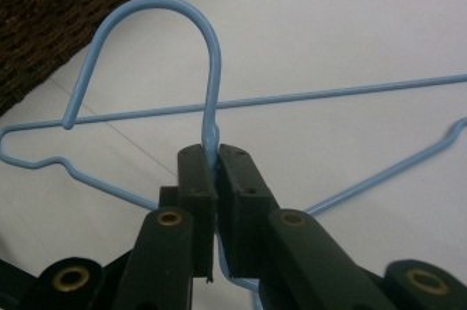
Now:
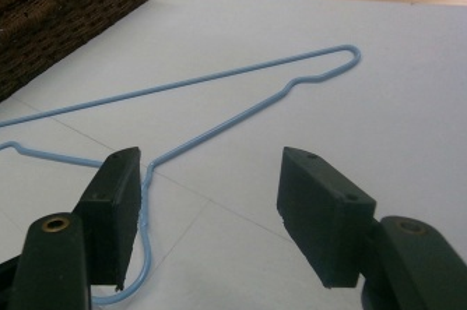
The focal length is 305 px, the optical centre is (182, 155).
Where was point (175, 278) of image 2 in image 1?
out of view
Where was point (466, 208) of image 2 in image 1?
out of view
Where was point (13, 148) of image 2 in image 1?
[63, 168]
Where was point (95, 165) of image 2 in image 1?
hidden
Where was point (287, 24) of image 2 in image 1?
[437, 13]
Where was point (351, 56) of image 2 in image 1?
out of view
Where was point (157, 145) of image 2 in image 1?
hidden
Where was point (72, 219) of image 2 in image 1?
on the gripper
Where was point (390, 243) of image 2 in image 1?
on the gripper
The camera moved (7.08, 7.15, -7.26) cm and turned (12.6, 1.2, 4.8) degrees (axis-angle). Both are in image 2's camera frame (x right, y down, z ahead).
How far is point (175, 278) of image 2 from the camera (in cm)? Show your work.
Same point in image 1: out of view, so can't triangulate
Depth by eye ~ 17.4 cm
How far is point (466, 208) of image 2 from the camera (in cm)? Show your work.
Same point in image 1: out of view, so can't triangulate
Depth by eye ~ 16.5 cm
